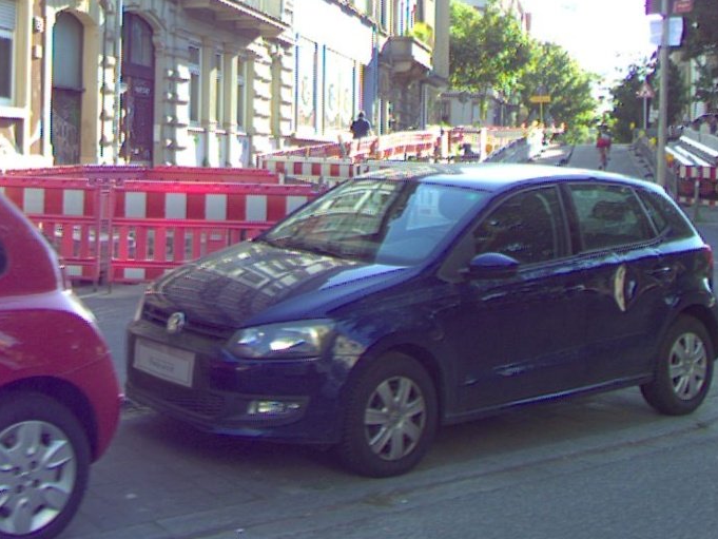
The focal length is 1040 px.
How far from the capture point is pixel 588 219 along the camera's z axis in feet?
25.0

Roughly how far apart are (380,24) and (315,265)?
129 feet

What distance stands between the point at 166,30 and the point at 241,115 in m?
5.66

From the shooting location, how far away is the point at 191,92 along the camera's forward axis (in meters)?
23.3

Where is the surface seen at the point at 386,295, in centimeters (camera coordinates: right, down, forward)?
(11, 12, 532)

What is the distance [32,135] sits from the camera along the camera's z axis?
15909 millimetres

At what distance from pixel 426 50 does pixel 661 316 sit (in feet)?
167

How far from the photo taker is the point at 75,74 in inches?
697

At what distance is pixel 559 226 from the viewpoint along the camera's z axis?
21.0 feet

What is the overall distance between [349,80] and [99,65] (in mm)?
21254

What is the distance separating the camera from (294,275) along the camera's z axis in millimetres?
5287

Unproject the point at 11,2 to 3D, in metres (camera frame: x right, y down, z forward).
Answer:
(-5.34, -3.94, 15.17)

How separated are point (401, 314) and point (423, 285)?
0.25 metres

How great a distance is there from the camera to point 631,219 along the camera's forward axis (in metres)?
6.96

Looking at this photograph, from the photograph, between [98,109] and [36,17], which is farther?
[98,109]

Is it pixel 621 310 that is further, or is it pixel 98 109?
pixel 98 109

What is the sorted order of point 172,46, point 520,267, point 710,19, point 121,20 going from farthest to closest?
point 710,19, point 172,46, point 121,20, point 520,267

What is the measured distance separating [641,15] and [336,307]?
5075 mm

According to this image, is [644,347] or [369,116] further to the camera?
[369,116]

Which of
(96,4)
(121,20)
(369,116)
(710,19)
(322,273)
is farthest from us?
(369,116)

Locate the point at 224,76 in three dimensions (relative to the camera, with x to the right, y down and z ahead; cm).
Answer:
(-321, -443, 2481)

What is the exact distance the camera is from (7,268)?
3.84 metres

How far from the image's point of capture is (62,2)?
667 inches
